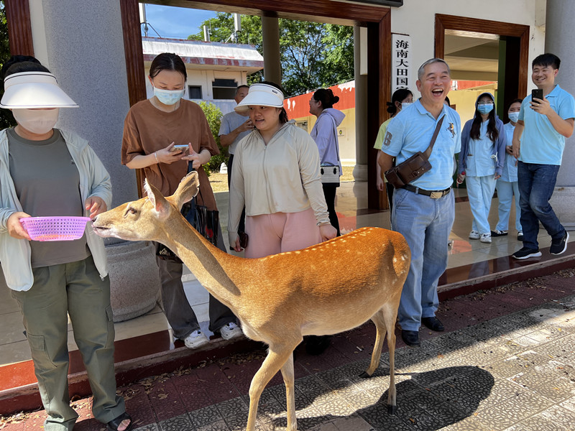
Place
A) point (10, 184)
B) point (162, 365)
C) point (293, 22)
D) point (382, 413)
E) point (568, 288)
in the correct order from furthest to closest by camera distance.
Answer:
point (293, 22) → point (568, 288) → point (162, 365) → point (382, 413) → point (10, 184)

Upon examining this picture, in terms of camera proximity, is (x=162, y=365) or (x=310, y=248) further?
(x=162, y=365)

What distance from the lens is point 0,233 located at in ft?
7.32

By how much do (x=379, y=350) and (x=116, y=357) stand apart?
1981 mm

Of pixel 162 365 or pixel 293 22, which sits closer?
pixel 162 365

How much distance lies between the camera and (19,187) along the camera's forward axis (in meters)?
2.27

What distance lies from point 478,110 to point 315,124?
249 cm

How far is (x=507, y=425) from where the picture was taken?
101 inches

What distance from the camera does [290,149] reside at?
294 cm

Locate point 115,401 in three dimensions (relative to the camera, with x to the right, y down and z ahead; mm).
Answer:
(-1071, 1160, 2637)

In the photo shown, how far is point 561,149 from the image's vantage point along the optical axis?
5.14 metres

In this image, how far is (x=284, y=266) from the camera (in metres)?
2.42

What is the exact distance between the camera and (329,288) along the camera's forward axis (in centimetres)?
242

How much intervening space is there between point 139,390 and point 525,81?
31.6ft

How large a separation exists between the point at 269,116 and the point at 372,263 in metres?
1.20

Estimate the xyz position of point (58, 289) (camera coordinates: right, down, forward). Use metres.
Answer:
(-1.29, 0.42, 2.39)

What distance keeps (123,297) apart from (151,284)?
28cm

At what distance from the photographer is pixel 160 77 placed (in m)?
2.79

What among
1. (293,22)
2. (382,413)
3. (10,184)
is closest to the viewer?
(10,184)

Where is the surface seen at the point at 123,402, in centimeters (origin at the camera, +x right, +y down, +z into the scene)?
(-105, 120, 271)

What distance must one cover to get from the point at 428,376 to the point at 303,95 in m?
23.3

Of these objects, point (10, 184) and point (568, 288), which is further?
point (568, 288)

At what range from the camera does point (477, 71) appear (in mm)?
19266
